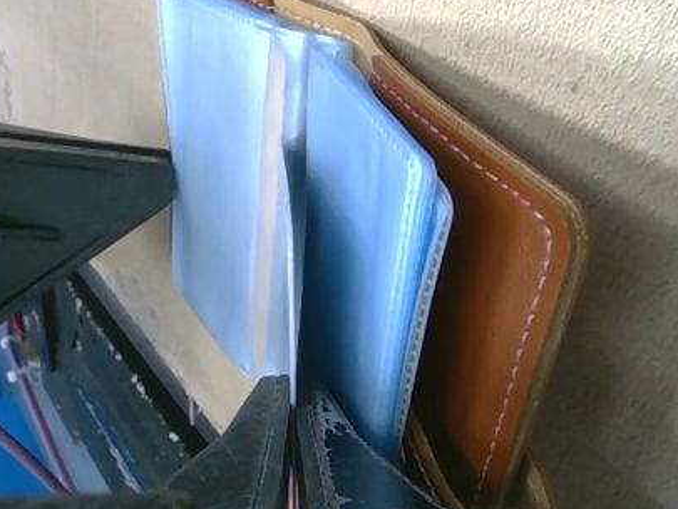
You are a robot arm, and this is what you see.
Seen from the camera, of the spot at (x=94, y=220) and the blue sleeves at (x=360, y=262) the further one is the spot at (x=94, y=220).
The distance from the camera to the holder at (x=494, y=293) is 12.0 cm.
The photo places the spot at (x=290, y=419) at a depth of 11.4 cm.
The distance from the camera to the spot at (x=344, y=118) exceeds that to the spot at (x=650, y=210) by 2.9 cm.
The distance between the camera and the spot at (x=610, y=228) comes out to 11.1 cm.
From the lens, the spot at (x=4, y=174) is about 19.5 cm away.
